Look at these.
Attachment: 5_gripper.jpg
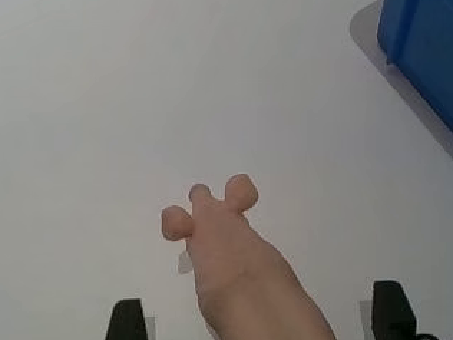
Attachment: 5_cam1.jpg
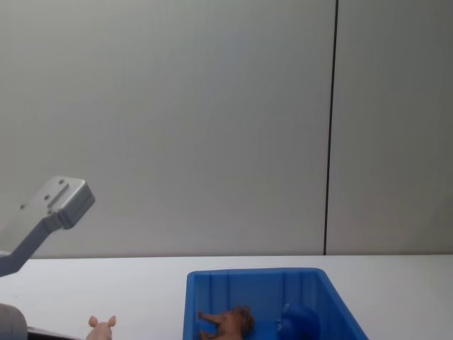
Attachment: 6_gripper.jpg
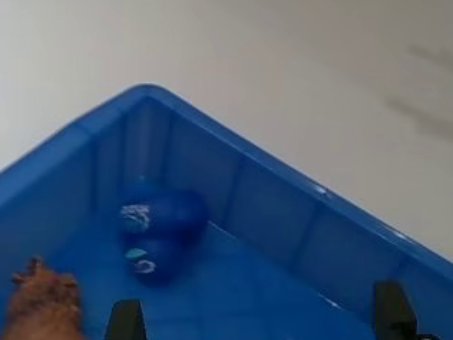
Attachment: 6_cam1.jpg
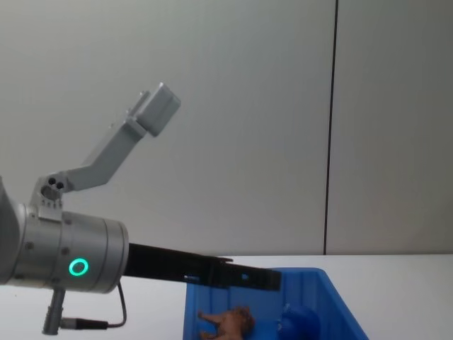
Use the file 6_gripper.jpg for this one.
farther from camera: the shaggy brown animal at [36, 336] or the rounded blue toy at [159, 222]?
the rounded blue toy

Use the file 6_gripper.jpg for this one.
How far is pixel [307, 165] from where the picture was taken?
Approximately 15.3 in.

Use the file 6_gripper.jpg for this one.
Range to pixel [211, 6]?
Maybe 19.6 in.

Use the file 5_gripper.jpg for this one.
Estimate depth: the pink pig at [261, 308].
6.1 in from the camera.

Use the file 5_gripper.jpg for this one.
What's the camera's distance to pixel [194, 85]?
Its depth is about 9.2 in.

